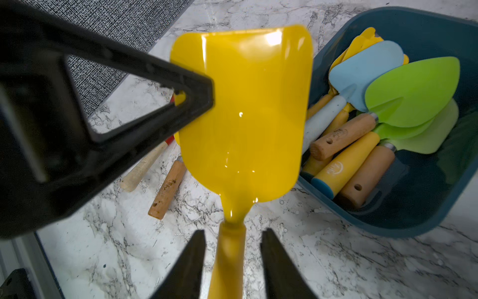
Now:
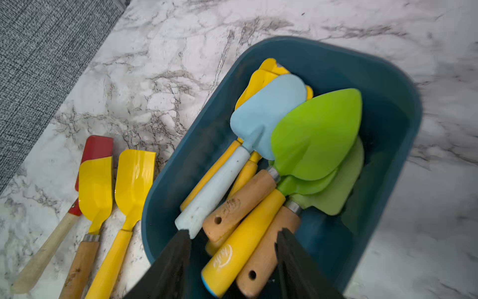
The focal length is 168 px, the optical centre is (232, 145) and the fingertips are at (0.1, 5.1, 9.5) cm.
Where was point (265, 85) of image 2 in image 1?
[363, 50]
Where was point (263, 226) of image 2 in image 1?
[364, 155]
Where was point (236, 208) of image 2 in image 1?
[345, 135]
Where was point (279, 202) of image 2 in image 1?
[376, 141]
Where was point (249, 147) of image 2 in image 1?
[345, 97]
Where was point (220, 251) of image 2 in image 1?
[331, 165]
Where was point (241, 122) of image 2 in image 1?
[337, 78]
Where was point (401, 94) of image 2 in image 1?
out of view
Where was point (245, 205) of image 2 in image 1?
[352, 134]
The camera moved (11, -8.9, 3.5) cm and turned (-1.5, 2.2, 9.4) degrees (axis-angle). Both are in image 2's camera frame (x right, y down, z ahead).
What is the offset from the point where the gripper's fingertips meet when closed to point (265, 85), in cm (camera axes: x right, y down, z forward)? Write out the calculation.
Match in image 1: (363, 50)
Lens distortion: small
Corrected for the turn = (363, 50) rotated by (1.5, -2.2, -9.4) degrees = (338, 27)
Shift in x = 338 - 265 = 73 px
Pixels from centre = 338 - 232 = 106 px
Depth = (focal length * move right - pixels from centre * move ahead) / shift = (168 * 11 - 106 * 3.5) / 73 = (1848 - 371) / 73 = 1477 / 73 = 20.2 cm
Right of the camera: about 4.0 cm
Down from the camera: about -6.7 cm
Offset = (right, down, depth) - fingertips = (4.0, -6.7, 20.2) - (0.1, 5.1, 9.5) = (3.9, -11.8, 10.7) cm
Between the fingers? no
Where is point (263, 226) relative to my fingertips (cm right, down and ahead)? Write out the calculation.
Match in image 1: (364, 155)
Lens distortion: small
Corrected for the turn = (364, 155) rotated by (1.5, -2.2, -9.4) degrees = (353, 130)
Shift in y = 130 - 226 = -96 px
Pixels from centre = 130 - 145 = -15 px
Depth = (focal length * move down - pixels from centre * move ahead) / shift = (168 * (-8.9) - (-15) * 3.5) / (-96) = (-1495.2 - (-52.5)) / (-96) = -1442.7 / (-96) = 15.0 cm
Right of the camera: about 2.8 cm
Down from the camera: about 6.9 cm
Offset = (right, down, depth) - fingertips = (2.8, 6.9, 15.0) - (0.1, 5.1, 9.5) = (2.7, 1.8, 5.5) cm
Between the fingers? no
